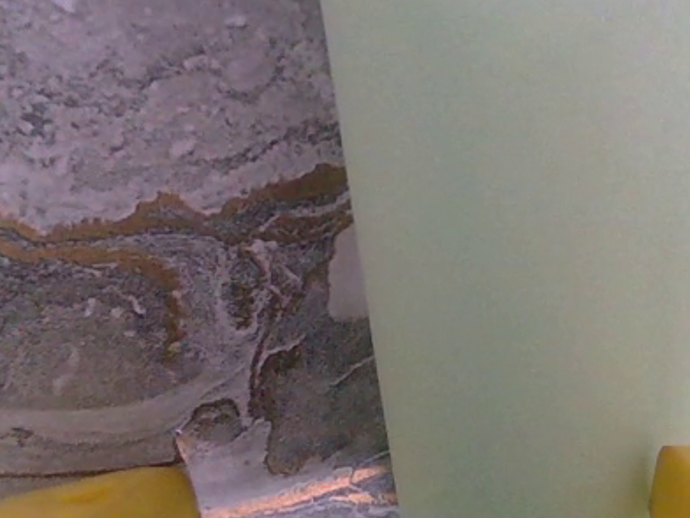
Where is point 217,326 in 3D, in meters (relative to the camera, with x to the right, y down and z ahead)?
(-0.016, 0.008, 0.087)

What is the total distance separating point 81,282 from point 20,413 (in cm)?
1.9

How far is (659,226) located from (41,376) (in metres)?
0.078

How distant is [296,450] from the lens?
0.094m

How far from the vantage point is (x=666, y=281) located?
0.087 m

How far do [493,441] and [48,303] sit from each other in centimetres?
5.8

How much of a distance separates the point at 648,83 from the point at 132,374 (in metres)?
0.072

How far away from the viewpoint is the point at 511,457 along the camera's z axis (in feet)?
0.303

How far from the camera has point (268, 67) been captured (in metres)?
0.078

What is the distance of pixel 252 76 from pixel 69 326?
0.037 meters

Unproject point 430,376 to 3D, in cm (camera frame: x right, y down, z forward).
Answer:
(1.1, 1.5, 8.8)

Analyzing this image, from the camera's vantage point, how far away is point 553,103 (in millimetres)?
77

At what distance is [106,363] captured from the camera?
0.087 m

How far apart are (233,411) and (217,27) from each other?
48mm

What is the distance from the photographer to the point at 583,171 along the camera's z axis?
3.16 inches

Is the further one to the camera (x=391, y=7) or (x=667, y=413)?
(x=667, y=413)

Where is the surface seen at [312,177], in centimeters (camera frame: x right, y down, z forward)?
(-0.4, -1.0, 8.2)

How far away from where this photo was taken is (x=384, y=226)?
0.082 metres

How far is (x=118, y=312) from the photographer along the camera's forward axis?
0.279 feet
